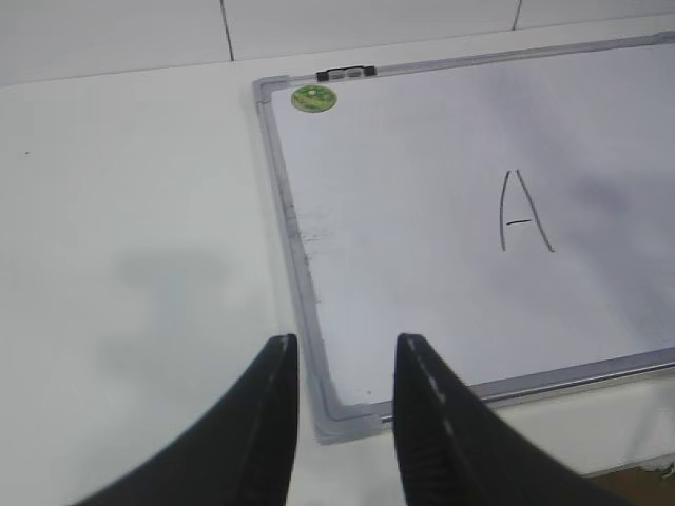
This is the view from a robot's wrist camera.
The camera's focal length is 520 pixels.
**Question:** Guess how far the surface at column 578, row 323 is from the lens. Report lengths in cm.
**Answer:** The surface at column 578, row 323 sits about 43.4 centimeters away.

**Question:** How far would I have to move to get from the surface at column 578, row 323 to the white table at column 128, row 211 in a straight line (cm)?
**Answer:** Close to 43.1 centimeters.

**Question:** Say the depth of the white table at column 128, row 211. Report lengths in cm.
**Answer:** I'd say 52.3 centimeters.

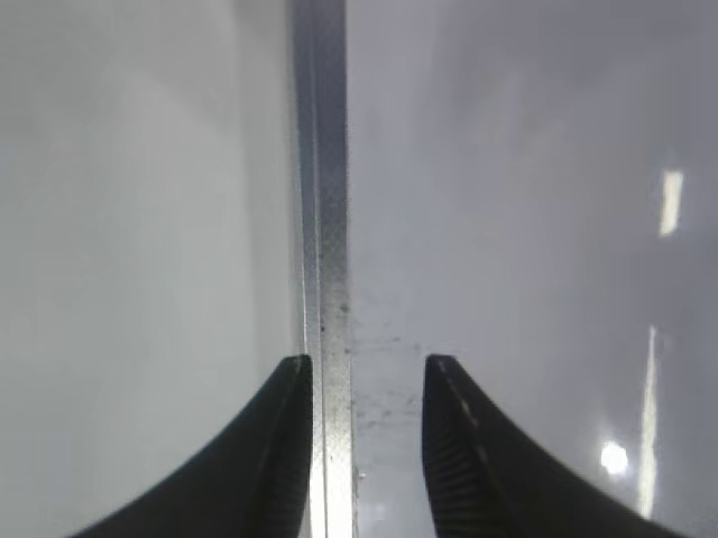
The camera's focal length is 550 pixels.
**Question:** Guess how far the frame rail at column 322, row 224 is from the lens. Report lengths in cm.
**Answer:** The frame rail at column 322, row 224 sits about 18.9 centimeters away.

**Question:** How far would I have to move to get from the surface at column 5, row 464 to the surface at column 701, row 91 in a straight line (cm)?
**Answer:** Close to 28.0 centimeters.

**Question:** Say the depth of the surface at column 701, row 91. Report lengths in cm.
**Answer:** I'd say 20.9 centimeters.

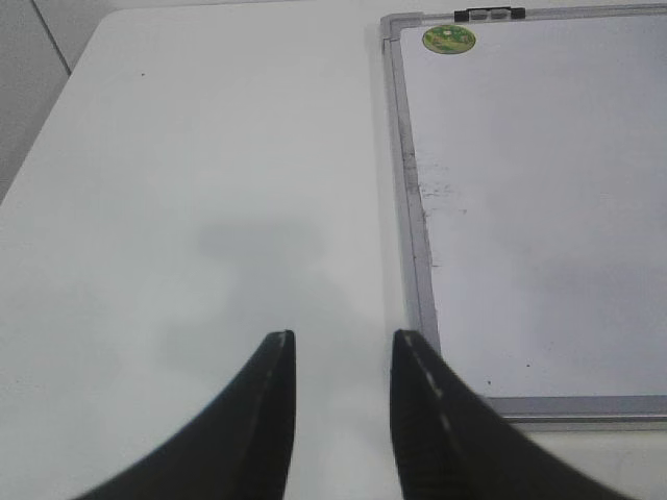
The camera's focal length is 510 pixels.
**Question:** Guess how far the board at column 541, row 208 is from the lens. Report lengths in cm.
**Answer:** The board at column 541, row 208 sits about 40.4 centimeters away.

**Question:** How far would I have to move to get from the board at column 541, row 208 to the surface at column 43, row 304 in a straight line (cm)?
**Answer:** Close to 38.3 centimeters.

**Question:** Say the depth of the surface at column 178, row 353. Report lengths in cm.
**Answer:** I'd say 34.7 centimeters.

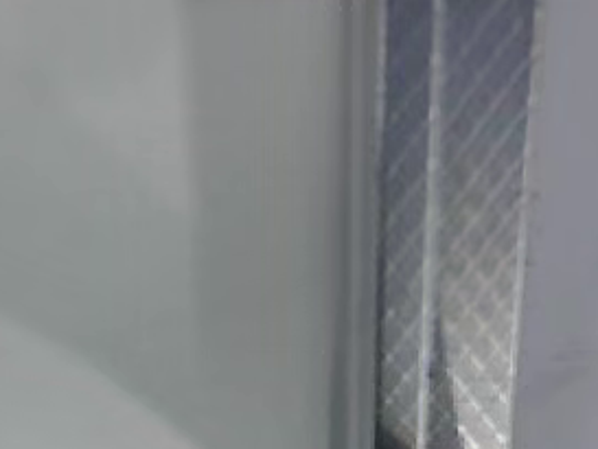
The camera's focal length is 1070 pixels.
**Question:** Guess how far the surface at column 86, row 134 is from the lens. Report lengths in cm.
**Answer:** The surface at column 86, row 134 sits about 10.5 centimeters away.

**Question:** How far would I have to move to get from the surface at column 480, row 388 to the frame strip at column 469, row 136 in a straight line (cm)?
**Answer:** Close to 2.9 centimeters.

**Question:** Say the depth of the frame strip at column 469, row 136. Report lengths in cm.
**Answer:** I'd say 10.8 centimeters.

